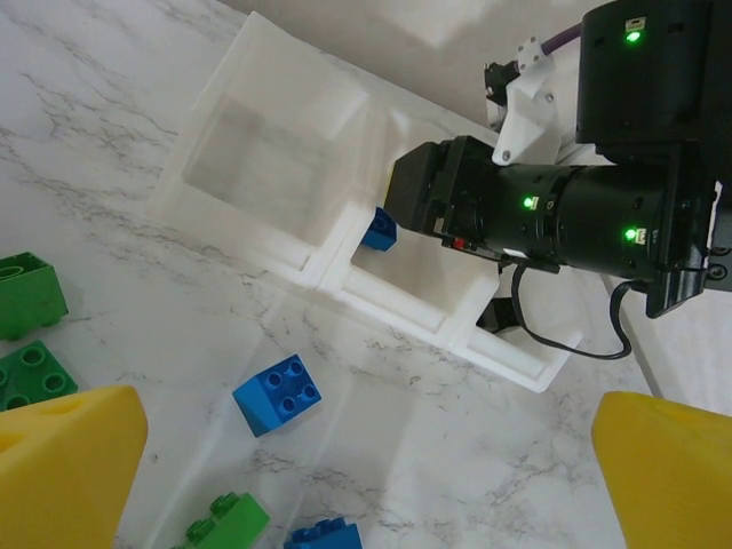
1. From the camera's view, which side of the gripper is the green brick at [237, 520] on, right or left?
Left.
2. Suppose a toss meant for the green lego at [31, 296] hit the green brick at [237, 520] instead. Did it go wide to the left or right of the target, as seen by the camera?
Right.
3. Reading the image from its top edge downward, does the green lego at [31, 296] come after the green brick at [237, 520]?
No.
